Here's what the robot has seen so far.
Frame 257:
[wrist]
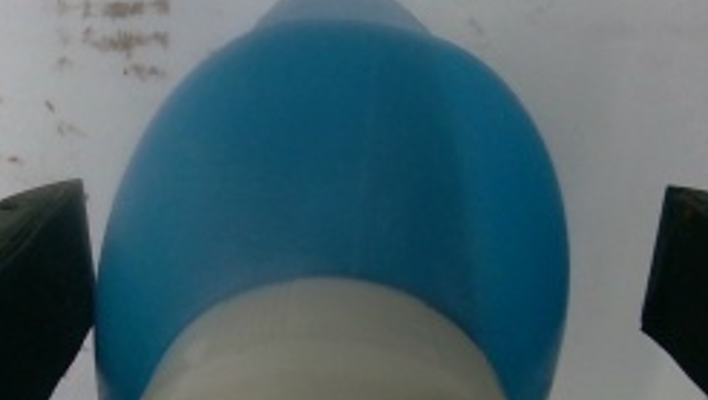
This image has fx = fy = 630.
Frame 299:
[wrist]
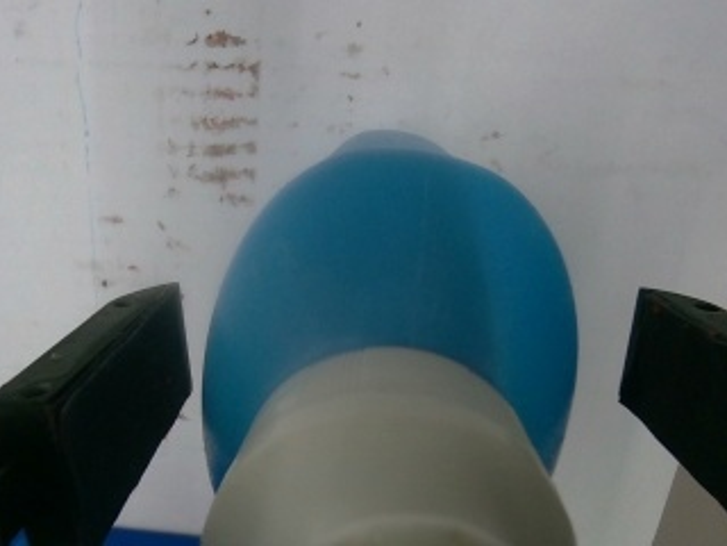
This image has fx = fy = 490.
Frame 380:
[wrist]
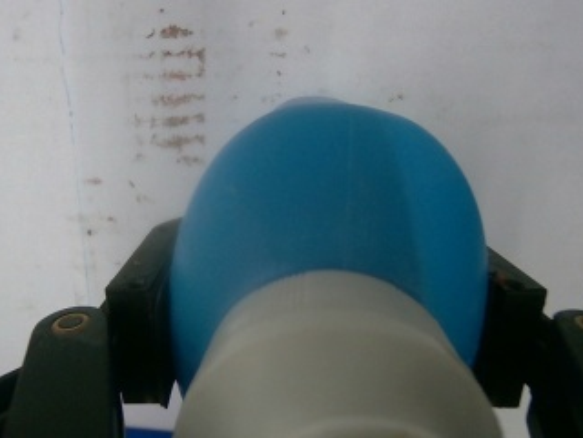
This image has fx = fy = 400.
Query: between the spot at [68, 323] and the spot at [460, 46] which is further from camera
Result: The spot at [460, 46]
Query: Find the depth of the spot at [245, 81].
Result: 212 millimetres
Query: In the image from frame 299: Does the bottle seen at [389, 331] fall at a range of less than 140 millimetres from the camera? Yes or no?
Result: Yes
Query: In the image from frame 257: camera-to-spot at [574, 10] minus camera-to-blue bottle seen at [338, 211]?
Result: 165 millimetres
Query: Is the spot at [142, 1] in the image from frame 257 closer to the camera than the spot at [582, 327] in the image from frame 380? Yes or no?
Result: No
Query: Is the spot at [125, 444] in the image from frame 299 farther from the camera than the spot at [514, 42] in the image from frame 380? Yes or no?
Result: No
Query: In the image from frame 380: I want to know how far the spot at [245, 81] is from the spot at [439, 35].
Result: 102 millimetres
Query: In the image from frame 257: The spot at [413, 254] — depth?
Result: 54 millimetres
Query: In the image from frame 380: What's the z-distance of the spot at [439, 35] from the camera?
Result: 205 millimetres
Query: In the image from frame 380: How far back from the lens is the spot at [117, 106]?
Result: 215 millimetres
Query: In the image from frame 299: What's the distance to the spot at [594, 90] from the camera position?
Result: 211 millimetres
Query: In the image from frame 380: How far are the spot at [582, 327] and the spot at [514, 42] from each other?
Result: 183 millimetres
